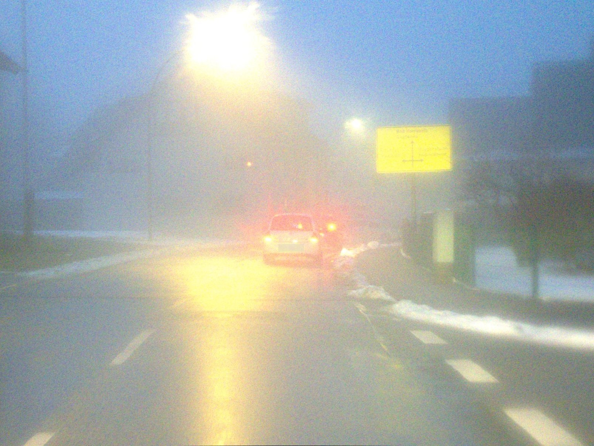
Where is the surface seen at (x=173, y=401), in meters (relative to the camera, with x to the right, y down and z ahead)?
(-0.91, 1.31, 9.43)

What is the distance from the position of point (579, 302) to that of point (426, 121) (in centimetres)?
2938

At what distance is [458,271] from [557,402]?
567 inches

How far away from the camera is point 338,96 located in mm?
46978

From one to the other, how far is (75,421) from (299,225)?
2581 cm

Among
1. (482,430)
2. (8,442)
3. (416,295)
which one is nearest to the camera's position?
(8,442)

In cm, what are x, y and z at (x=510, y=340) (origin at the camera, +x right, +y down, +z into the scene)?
(230, 126, 1375)

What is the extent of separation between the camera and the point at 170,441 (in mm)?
8007

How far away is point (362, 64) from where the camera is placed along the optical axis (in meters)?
46.7

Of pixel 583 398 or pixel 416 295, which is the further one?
pixel 416 295

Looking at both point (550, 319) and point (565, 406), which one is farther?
point (550, 319)

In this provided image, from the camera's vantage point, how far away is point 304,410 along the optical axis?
8.87 m

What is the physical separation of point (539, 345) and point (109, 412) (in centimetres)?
563

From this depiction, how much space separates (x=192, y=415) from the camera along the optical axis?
8.84 meters

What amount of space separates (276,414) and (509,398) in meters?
2.18

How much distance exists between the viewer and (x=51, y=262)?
1033 inches

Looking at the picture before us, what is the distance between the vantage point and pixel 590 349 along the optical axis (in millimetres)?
13425

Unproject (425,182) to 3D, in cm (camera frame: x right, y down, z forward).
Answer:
(472, -148, 4687)

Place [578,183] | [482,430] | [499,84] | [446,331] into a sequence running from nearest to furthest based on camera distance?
1. [482,430]
2. [446,331]
3. [578,183]
4. [499,84]

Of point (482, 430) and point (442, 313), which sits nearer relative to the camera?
point (482, 430)

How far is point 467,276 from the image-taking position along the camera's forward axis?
2408cm

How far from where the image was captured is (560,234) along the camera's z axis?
23.6 metres

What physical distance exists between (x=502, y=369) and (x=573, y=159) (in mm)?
16683
